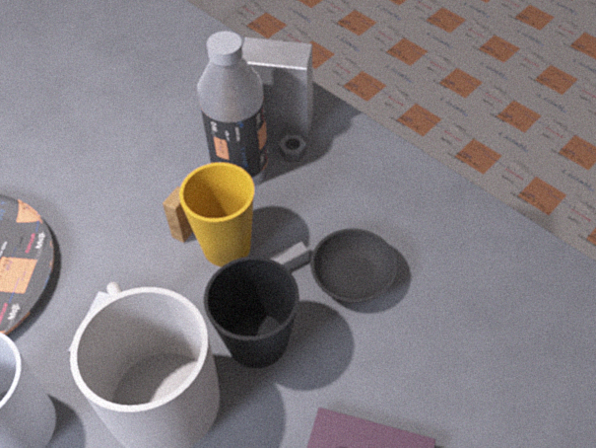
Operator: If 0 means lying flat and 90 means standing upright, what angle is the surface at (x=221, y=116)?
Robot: ~90 degrees.
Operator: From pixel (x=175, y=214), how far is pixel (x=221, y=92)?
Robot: ~4.7 in.
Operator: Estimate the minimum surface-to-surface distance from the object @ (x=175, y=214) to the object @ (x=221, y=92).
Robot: ~2.1 in.
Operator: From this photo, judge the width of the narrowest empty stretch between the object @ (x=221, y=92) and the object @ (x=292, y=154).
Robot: ~0.6 in.
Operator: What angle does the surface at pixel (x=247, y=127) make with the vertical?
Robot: ~0 degrees.
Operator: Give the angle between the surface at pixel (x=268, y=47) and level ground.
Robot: ~0 degrees.
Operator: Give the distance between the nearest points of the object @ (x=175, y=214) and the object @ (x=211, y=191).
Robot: ~0.4 in.
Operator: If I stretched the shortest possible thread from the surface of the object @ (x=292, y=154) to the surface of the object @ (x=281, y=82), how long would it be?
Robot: ~0.3 in.
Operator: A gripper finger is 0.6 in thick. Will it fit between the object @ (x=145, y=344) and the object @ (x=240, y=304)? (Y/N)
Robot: N.
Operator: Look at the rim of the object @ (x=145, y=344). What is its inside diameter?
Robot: ~3.6 in.
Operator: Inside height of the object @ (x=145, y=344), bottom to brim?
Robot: ~4.0 in.
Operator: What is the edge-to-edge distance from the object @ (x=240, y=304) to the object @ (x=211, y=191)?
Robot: ~1.4 in.
